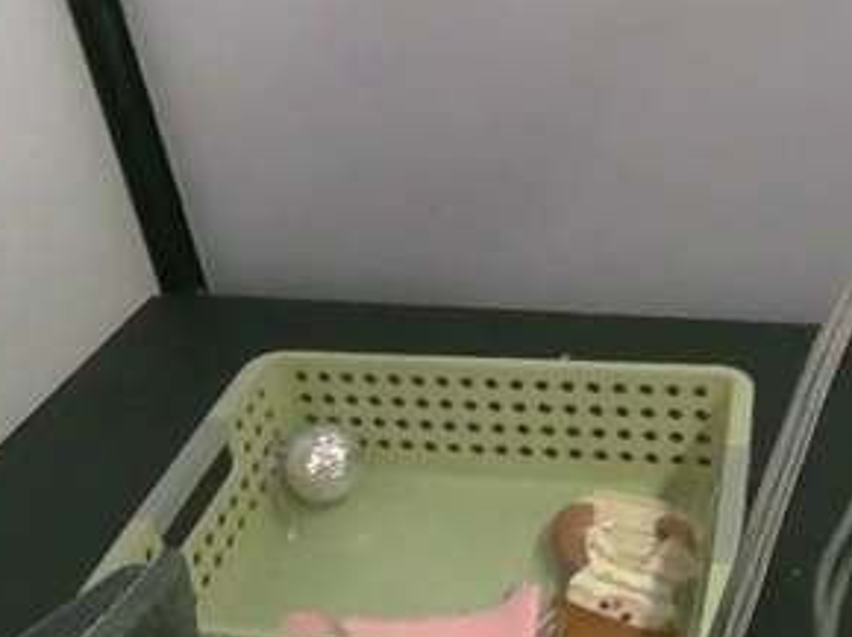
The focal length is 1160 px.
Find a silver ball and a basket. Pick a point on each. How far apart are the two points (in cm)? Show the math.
Silver ball: pixel (324, 456), depth: about 67.3 cm
Basket: pixel (480, 447), depth: about 68.7 cm
Offset across the image: about 9.0 cm
Depth offset = 68.7 - 67.3 = 1.4 cm
Straight-line distance = sqrt(offset across the image^2 + depth offset^2) = sqrt(9.0^2 + 1.4^2) = 9.1 cm
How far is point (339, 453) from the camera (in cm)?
67.5
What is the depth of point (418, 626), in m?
0.595
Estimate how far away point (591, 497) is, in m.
0.639
